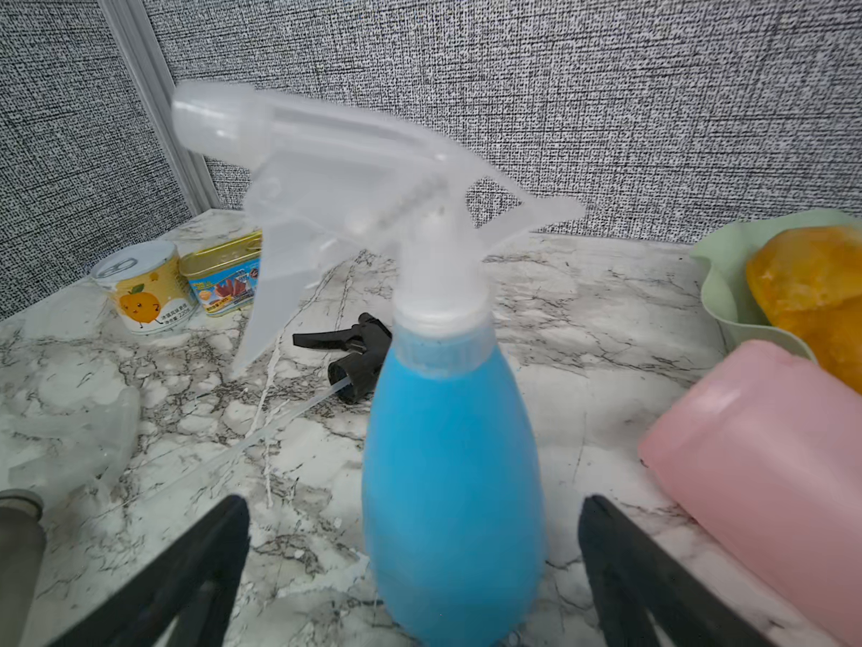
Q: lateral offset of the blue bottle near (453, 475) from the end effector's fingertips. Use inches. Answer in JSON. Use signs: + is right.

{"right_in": 0.4}

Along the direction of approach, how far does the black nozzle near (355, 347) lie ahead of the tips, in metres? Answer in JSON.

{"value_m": 0.200}

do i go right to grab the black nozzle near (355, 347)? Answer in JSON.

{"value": false}

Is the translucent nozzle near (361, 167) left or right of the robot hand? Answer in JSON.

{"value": "left"}

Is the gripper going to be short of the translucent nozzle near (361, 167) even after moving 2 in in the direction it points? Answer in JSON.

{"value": false}

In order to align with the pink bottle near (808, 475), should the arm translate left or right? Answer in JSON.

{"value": "right"}

